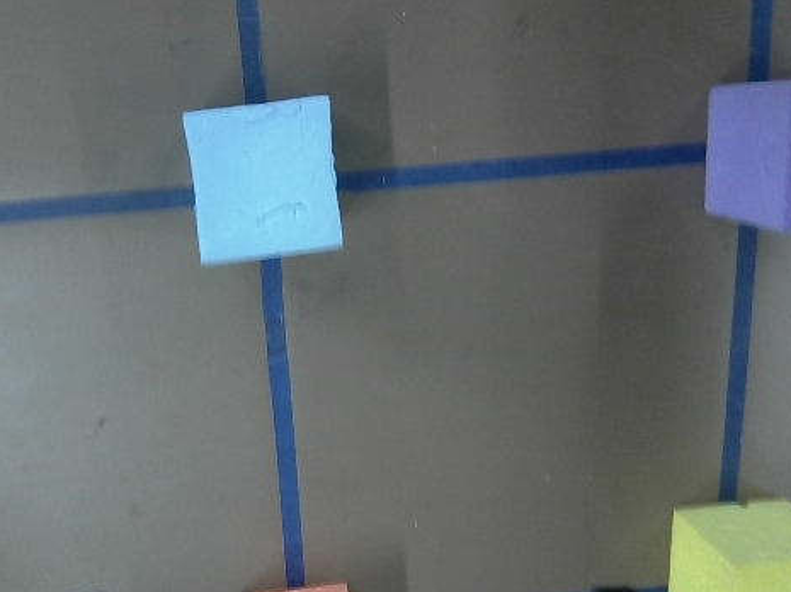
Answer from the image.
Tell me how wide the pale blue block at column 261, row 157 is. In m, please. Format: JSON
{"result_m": 0.057}

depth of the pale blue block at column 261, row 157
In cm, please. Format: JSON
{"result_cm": 31.6}

